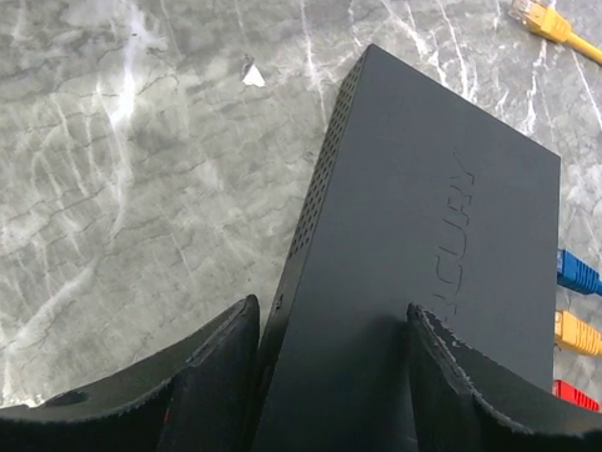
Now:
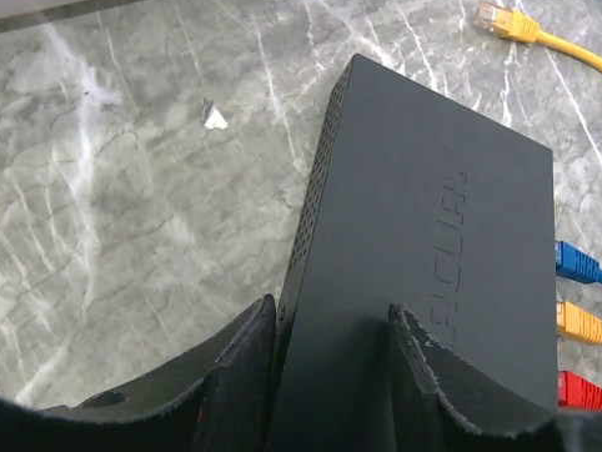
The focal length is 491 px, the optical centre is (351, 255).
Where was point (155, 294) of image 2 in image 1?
[181, 231]
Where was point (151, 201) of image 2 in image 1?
[186, 144]
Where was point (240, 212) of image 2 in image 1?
[269, 167]
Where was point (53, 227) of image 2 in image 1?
[90, 155]
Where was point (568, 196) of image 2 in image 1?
[583, 199]
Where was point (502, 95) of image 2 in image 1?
[529, 94]
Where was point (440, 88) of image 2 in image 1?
[469, 79]
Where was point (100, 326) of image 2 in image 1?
[126, 254]
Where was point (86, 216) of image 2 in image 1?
[123, 149]
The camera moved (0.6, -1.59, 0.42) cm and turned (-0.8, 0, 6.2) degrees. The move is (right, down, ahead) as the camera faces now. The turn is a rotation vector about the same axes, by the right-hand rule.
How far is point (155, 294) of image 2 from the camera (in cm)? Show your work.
In image 1: (181, 231)
Lens distortion: small
Without the rotation = (181, 231) rotated by (0.8, 0, -6.2) degrees = (179, 243)
Parallax in y = 243 - 294 = -51 px
Pixels from centre = 243 - 255 = -12 px
Depth = (focal length × move down - pixels from centre × move ahead) / parallax = (491 × (-1.59) - (-12) × 0.42) / (-51) = (-780.69 - (-5.04)) / (-51) = -775.65 / (-51) = 15.2 cm
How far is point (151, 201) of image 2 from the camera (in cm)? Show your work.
In image 1: (186, 144)
Lens distortion: small
Without the rotation = (186, 144) rotated by (0.8, 0, -6.2) degrees = (174, 155)
Parallax in y = 155 - 201 = -46 px
Pixels from centre = 155 - 255 = -100 px
Depth = (focal length × move down - pixels from centre × move ahead) / parallax = (491 × (-1.59) - (-100) × 0.42) / (-46) = (-780.69 - (-42)) / (-46) = -738.69 / (-46) = 16.1 cm
